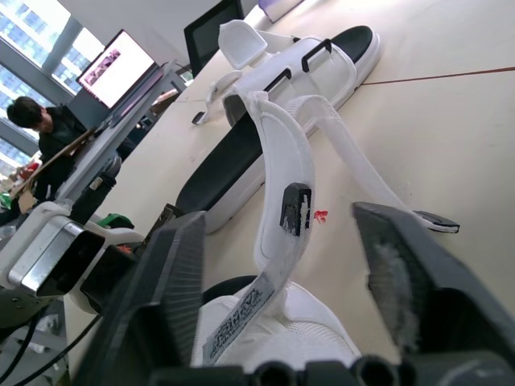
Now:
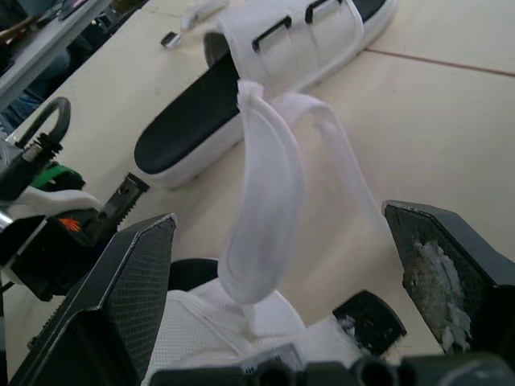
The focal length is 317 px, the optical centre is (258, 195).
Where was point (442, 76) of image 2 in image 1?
[432, 87]
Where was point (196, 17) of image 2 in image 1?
[216, 89]
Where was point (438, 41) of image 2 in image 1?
[423, 62]
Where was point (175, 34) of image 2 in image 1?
[203, 113]
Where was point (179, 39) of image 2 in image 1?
[207, 115]
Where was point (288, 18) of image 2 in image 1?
[287, 70]
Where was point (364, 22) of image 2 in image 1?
[355, 62]
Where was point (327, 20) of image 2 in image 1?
[322, 66]
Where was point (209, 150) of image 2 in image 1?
[239, 191]
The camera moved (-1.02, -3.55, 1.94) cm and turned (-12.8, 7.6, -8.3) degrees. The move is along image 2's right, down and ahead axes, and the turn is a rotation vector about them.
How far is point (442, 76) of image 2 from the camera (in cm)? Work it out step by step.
Same point in image 1: (432, 87)
Lens distortion: small
With the camera's turn undone = (432, 87) rotated by (12.8, -7.6, 8.3) degrees = (413, 36)
Parallax in y = 36 − 76 = -40 px
Pixels from centre = 36 − 195 = -159 px
Depth = (focal length × move down − pixels from centre × move ahead) ÷ parallax = (317 × (-3.55) − (-159) × 1.94) ÷ (-40) = (-1125.35 − (-308.46)) ÷ (-40) = -816.89 ÷ (-40) = 20.4 cm
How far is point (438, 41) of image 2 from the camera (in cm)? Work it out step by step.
Same point in image 1: (423, 62)
Lens distortion: small
With the camera's turn undone = (423, 62) rotated by (12.8, -7.6, 8.3) degrees = (411, 6)
Parallax in y = 6 − 41 = -35 px
Pixels from centre = 6 − 195 = -189 px
Depth = (focal length × move down − pixels from centre × move ahead) ÷ parallax = (317 × (-3.55) − (-189) × 1.94) ÷ (-35) = (-1125.35 − (-366.66)) ÷ (-35) = -758.69 ÷ (-35) = 21.7 cm
